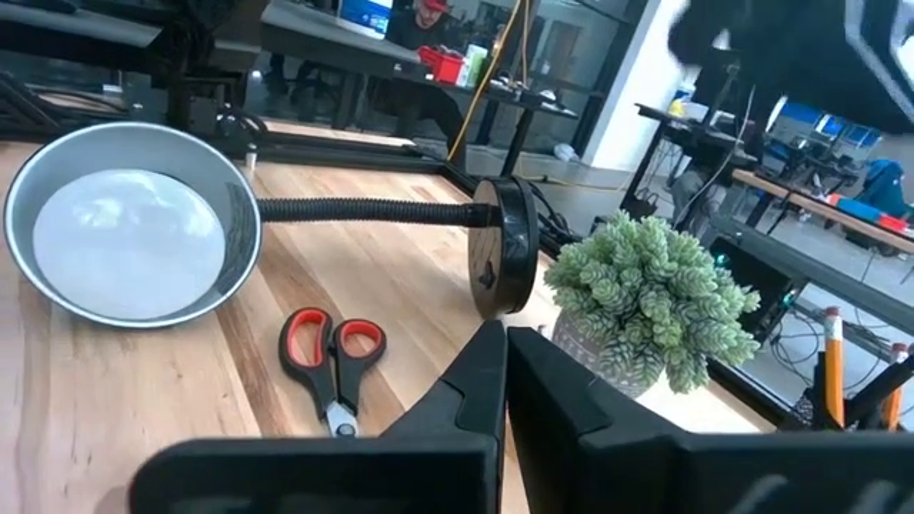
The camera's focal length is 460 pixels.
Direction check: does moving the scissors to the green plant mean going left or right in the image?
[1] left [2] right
2
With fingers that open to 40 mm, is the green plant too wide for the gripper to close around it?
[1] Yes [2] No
1
